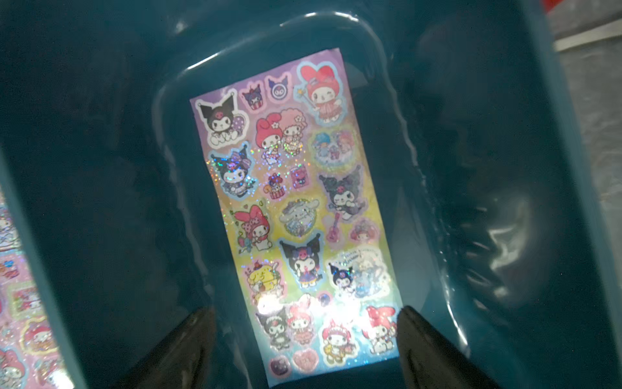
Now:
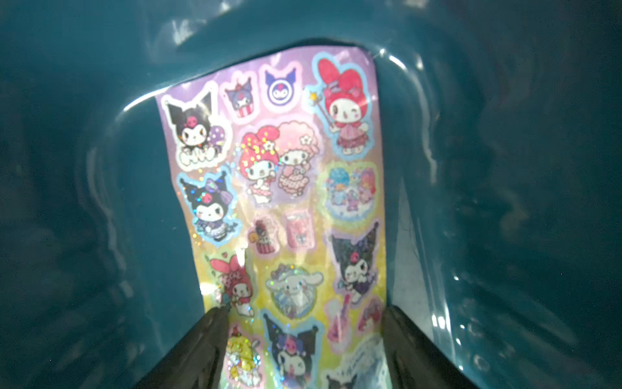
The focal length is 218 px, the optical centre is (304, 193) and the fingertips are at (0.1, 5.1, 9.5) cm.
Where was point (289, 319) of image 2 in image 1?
[299, 237]
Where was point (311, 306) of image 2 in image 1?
[313, 222]
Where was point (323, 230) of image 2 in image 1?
[315, 173]
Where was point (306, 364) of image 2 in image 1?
[315, 260]
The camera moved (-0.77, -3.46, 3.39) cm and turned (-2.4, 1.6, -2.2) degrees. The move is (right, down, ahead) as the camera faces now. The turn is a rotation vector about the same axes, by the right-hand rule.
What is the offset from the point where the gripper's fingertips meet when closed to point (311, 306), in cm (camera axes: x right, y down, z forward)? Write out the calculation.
Match in image 1: (313, 222)
Lens distortion: small
With the camera's turn undone = (313, 222) rotated by (2.4, -1.6, 2.2) degrees = (306, 213)
Shift in y = 213 - 306 = -93 px
Pixels from centre = 213 - 193 = 20 px
Depth = (focal length * move down - pixels from centre * move ahead) / shift = (218 * (-3.46) - 20 * 3.39) / (-93) = (-754.28 - 67.8) / (-93) = -822.08 / (-93) = 8.8 cm
Right of the camera ~ 0.3 cm
Down from the camera ~ 4.3 cm
Offset = (right, down, depth) - fingertips = (0.3, 4.3, 8.8) - (0.1, 5.1, 9.5) = (0.2, -0.8, -0.7) cm
Between the fingers? yes
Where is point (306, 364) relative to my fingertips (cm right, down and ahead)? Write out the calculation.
Match in image 1: (315, 260)
Lens distortion: small
With the camera's turn undone = (315, 260) rotated by (2.4, -1.6, 2.2) degrees = (306, 250)
Shift in y = 250 - 364 = -114 px
Pixels from centre = 250 - 193 = 57 px
Depth = (focal length * move down - pixels from centre * move ahead) / shift = (218 * (-3.46) - 57 * 3.39) / (-114) = (-754.28 - 193.23) / (-114) = -947.51 / (-114) = 8.3 cm
Right of the camera ~ 0.1 cm
Down from the camera ~ 6.1 cm
Offset = (right, down, depth) - fingertips = (0.1, 6.1, 8.3) - (0.1, 5.1, 9.5) = (0.0, 1.0, -1.2) cm
Between the fingers? yes
